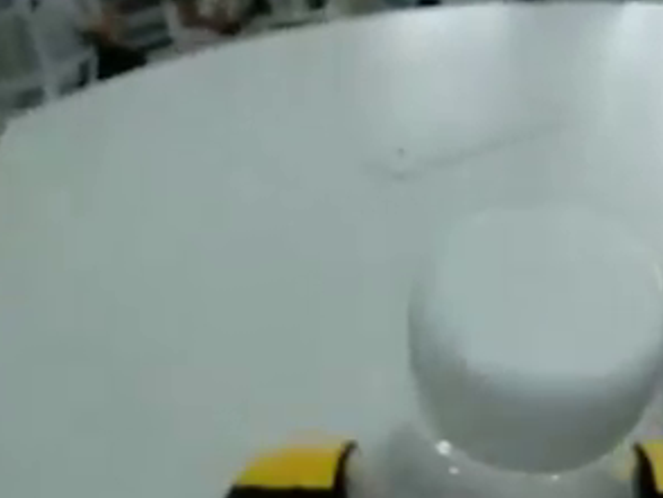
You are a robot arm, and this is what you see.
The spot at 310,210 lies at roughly 15.2 inches from the camera.
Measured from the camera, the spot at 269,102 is 22.8 inches away.
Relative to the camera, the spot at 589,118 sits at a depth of 19.4 inches.
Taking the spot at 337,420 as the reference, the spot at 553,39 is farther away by 21.6 inches.
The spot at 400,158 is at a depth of 17.2 inches.
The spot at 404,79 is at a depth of 23.9 inches.
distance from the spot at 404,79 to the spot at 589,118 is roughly 9.7 inches
